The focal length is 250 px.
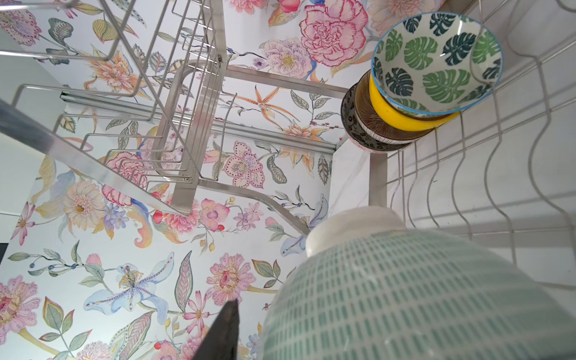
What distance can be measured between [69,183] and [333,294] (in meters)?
0.978

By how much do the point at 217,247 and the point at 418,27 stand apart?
73.2 centimetres

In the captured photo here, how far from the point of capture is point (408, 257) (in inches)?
2.77

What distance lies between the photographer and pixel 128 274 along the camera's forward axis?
28.85 inches

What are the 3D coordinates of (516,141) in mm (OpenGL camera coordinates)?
(221, 35, -250)

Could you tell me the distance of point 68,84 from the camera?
743 millimetres

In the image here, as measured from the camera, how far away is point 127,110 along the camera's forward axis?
818mm

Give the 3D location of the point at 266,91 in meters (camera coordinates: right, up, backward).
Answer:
(-0.061, 0.226, -0.672)

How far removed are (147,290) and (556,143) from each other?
89.7 cm

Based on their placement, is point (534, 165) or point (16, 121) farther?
point (534, 165)

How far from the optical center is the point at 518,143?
24.8 cm

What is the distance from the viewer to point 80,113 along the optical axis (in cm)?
78.8

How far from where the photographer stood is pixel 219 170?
0.816 m

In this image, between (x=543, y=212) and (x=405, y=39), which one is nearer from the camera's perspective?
(x=543, y=212)

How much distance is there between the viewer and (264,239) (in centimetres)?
82.6

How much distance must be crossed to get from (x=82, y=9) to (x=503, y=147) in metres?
0.742

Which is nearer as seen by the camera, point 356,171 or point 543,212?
point 543,212
